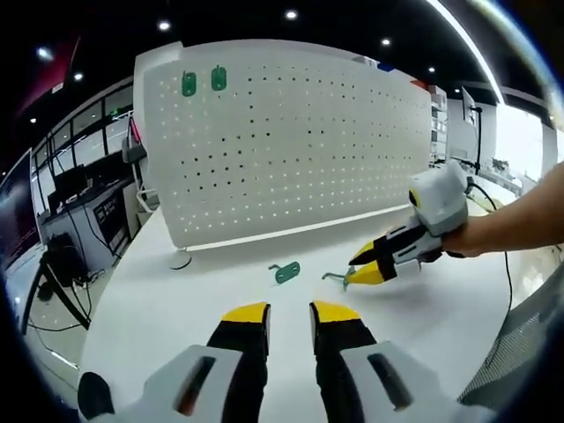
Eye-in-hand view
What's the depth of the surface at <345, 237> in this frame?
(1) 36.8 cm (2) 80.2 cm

1

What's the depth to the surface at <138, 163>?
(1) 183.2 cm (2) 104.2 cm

1

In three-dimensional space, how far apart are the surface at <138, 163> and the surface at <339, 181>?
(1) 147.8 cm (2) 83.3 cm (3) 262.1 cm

3

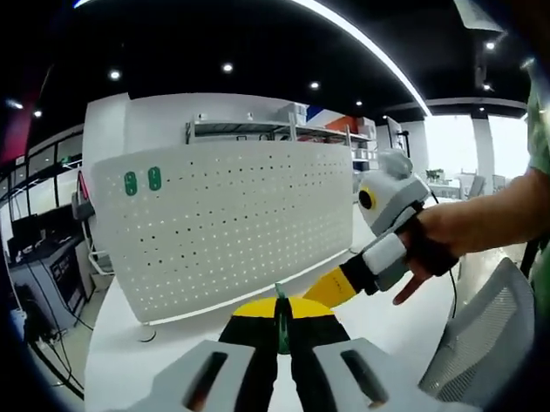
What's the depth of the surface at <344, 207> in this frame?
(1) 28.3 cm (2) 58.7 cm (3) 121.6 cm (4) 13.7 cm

2

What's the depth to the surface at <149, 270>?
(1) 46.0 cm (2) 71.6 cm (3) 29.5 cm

3

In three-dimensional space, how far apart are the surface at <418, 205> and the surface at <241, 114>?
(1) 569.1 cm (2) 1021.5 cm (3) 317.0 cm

3

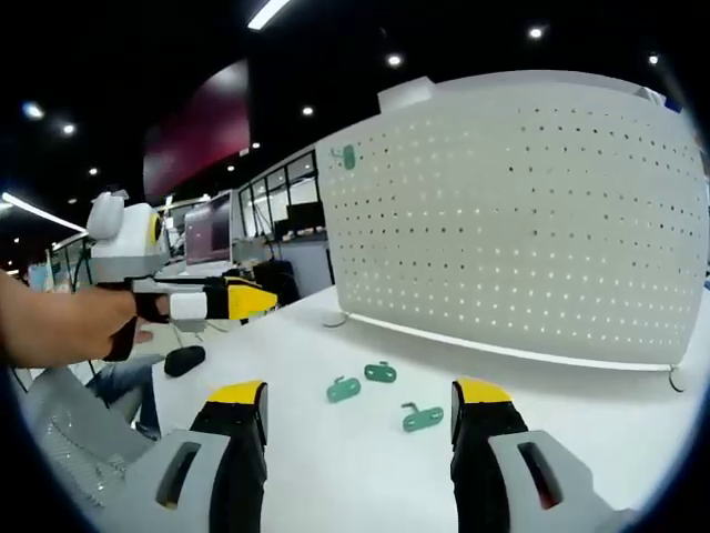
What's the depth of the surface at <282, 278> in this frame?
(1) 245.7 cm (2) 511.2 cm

1

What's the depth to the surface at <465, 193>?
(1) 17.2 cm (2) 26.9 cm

2

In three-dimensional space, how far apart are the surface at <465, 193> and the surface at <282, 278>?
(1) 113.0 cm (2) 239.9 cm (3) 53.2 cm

2

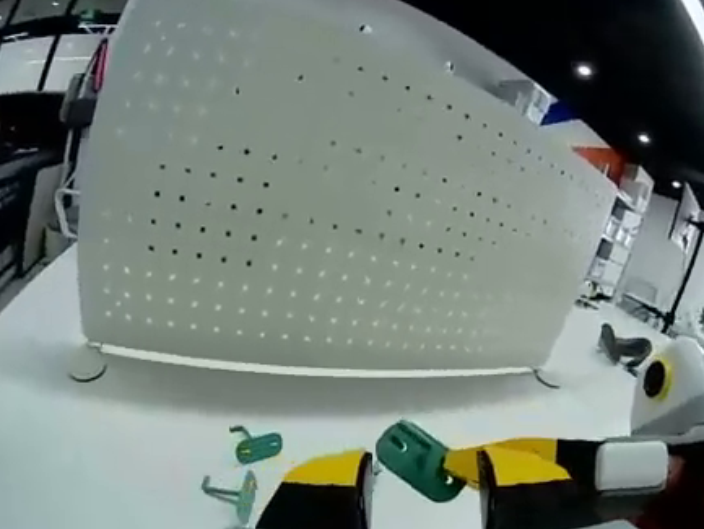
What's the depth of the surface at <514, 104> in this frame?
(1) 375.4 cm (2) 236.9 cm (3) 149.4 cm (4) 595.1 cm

2

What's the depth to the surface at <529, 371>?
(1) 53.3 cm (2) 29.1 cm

1

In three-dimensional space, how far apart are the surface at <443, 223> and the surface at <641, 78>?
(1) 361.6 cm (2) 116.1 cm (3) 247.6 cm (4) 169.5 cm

1

